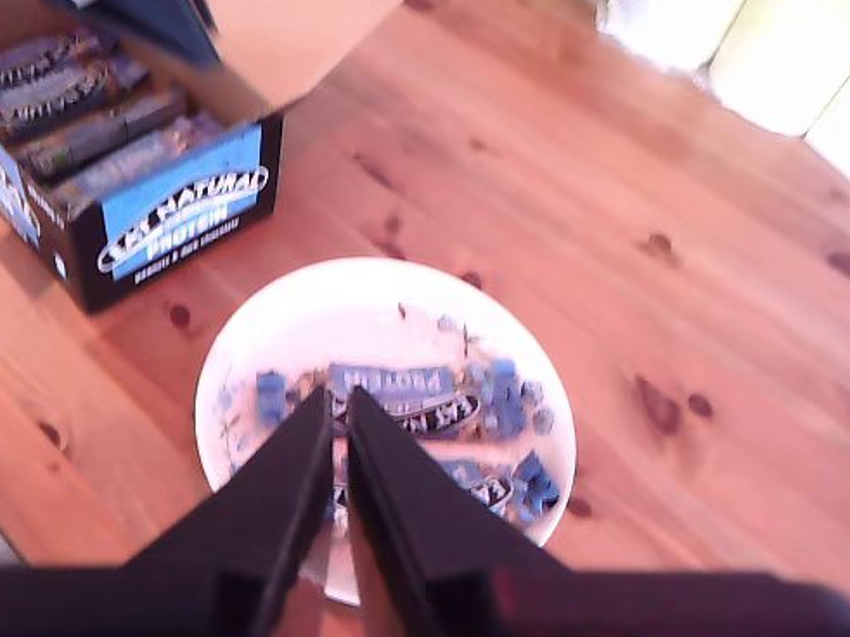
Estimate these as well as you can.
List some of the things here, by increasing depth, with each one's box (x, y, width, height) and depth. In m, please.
- blue cube: [514, 450, 31, 35]; 0.393 m
- blue cube: [495, 400, 33, 38]; 0.411 m
- blue cube: [256, 372, 33, 56]; 0.421 m
- blue cube: [490, 358, 28, 23]; 0.434 m
- white plate: [196, 258, 380, 346]; 0.464 m
- protein bar: [52, 116, 140, 104]; 0.495 m
- protein bar: [17, 90, 170, 92]; 0.504 m

